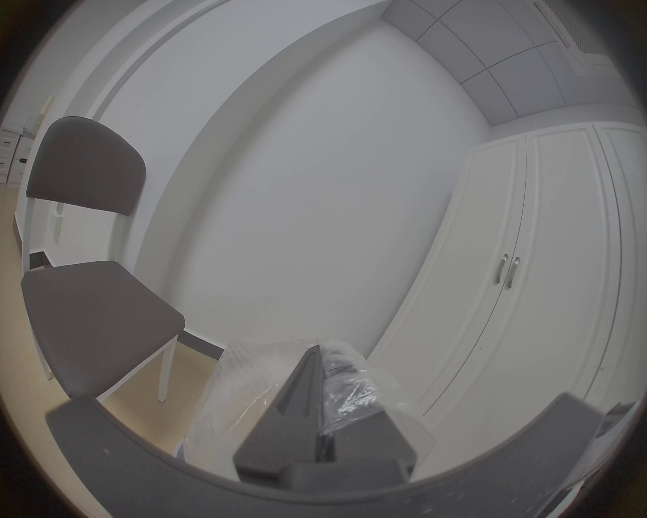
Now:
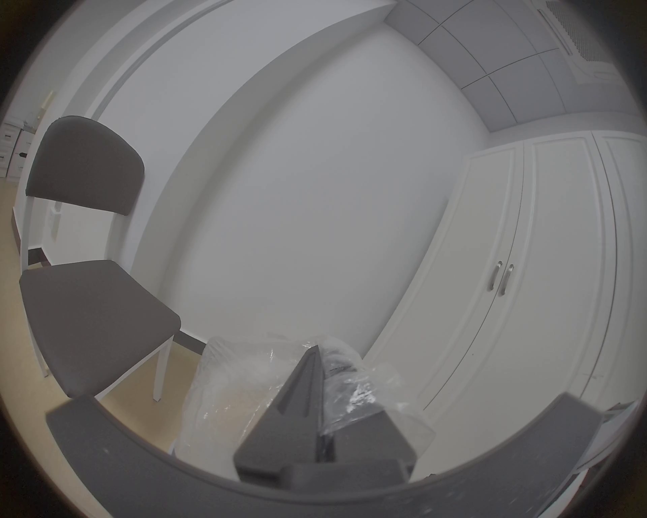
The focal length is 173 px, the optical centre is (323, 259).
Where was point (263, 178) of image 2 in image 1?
[265, 176]
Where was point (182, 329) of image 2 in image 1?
[186, 329]
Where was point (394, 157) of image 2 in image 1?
[396, 153]
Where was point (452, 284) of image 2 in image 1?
[458, 278]
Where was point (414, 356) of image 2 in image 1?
[421, 352]
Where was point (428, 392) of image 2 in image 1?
[436, 388]
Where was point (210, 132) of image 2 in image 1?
[211, 131]
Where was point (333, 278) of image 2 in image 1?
[337, 275]
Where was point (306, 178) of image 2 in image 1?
[309, 176]
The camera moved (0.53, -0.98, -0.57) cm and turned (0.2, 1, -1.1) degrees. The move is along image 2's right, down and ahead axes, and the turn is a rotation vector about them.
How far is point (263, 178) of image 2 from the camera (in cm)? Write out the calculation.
Match in image 1: (265, 176)
Lens distortion: too large to triangulate
Depth by eye ~ 73.3 cm
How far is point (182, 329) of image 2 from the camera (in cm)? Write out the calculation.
Match in image 1: (186, 329)
Lens distortion: too large to triangulate
Depth by eye ~ 71.4 cm
